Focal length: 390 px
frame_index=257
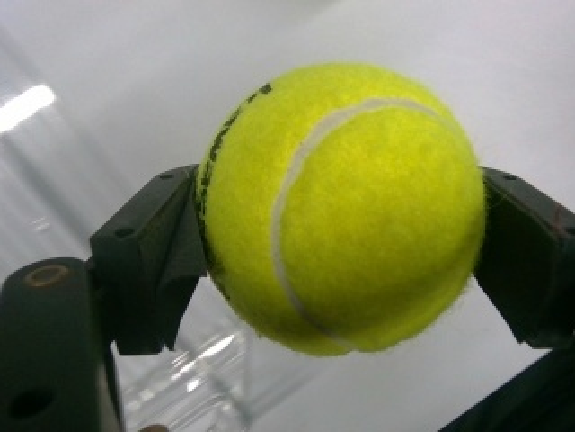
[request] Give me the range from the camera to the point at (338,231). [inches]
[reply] about 3.0 inches
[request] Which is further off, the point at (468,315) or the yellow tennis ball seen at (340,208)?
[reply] the point at (468,315)
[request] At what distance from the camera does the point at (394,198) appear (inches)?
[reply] about 2.9 inches
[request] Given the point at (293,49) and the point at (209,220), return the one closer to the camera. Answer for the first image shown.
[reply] the point at (209,220)
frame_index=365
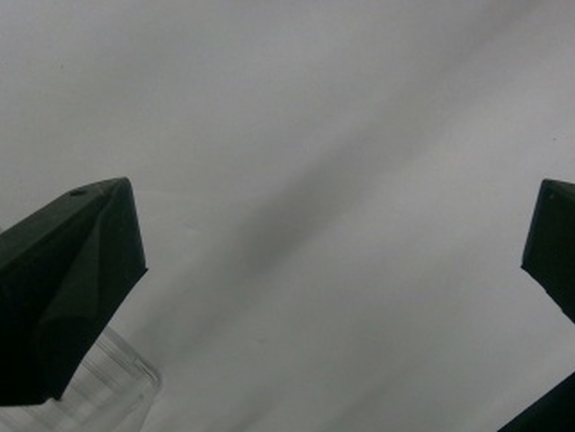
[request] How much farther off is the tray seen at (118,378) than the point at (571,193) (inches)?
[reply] about 3.7 inches
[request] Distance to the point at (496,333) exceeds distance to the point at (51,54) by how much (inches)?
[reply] about 1.1 inches
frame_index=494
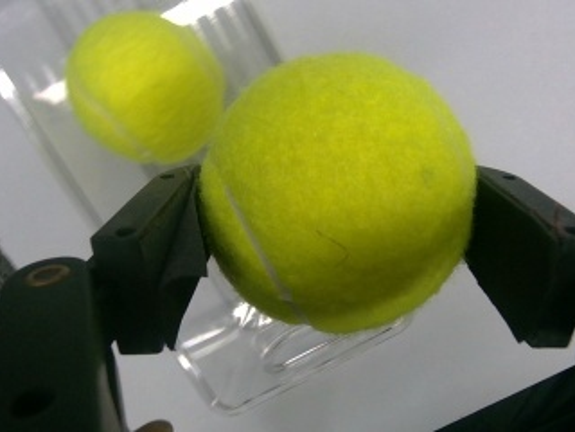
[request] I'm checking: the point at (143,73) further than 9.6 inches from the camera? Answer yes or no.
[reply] no
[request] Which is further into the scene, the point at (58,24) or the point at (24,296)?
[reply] the point at (58,24)
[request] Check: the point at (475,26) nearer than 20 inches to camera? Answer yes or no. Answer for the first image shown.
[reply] yes
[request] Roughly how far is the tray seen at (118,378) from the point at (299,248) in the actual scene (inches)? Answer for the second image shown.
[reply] about 3.7 inches
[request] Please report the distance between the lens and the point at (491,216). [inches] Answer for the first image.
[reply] about 3.6 inches
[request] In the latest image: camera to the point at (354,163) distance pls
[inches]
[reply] about 3.1 inches
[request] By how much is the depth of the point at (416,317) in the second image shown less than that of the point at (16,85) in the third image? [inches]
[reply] 2.3 inches
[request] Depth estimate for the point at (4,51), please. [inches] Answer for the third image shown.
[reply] about 8.8 inches
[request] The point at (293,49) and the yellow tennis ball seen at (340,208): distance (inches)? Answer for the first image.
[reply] about 6.4 inches
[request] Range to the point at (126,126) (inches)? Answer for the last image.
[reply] about 6.6 inches
